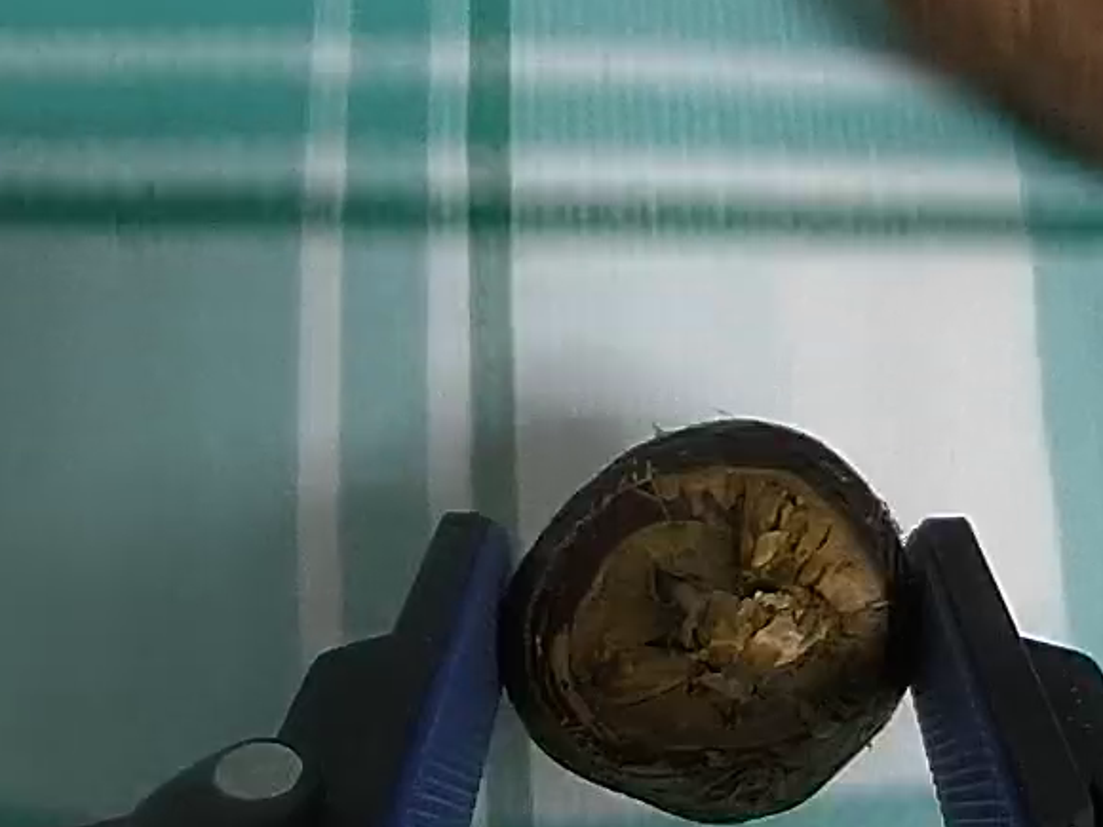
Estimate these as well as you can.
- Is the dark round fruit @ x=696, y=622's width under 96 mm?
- Yes
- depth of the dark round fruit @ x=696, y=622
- About 103 mm
